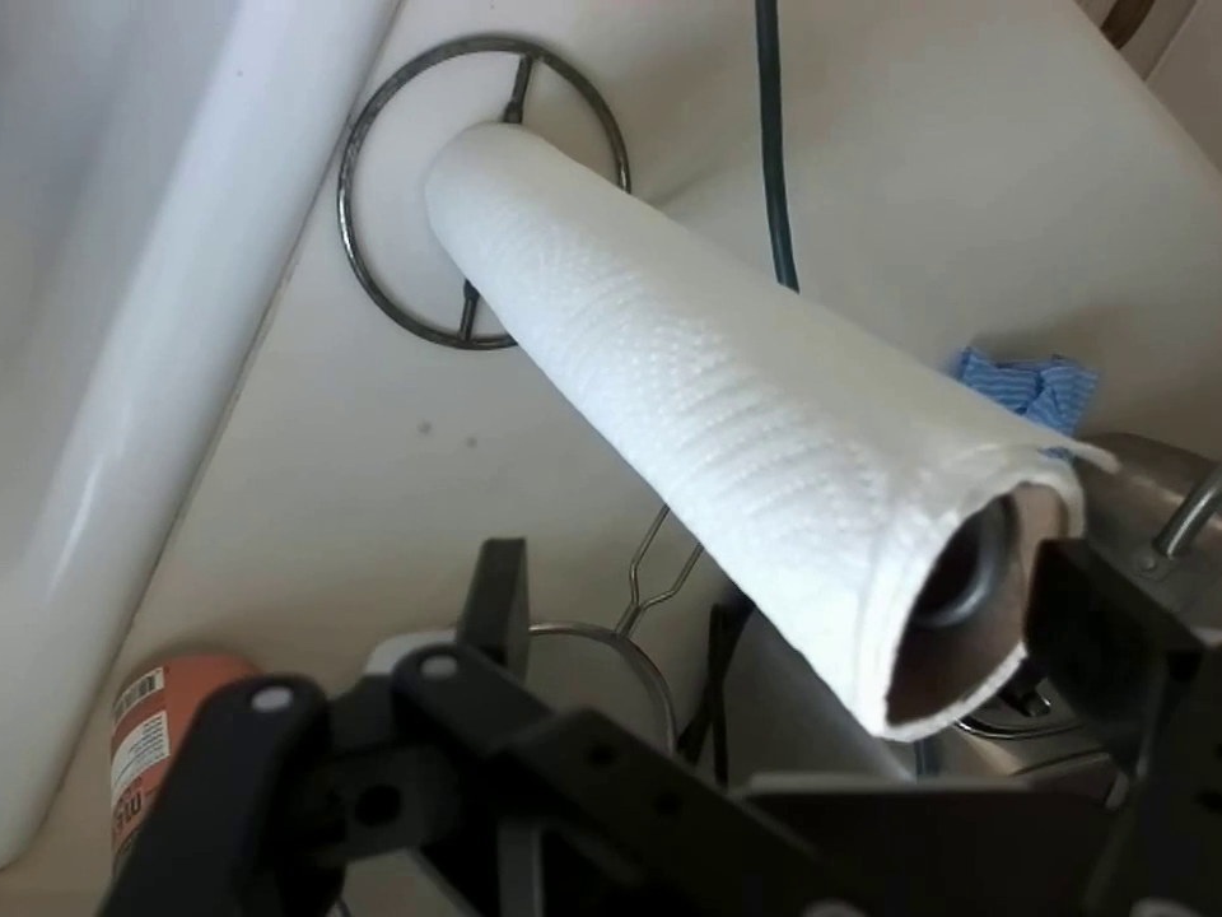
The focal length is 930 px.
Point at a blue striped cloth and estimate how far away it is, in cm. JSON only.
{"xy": [1043, 390], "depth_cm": 52.9}
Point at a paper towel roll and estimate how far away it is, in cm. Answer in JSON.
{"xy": [653, 316], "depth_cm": 22.5}
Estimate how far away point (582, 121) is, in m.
0.38
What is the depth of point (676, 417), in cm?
20.6
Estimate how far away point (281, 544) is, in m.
0.41
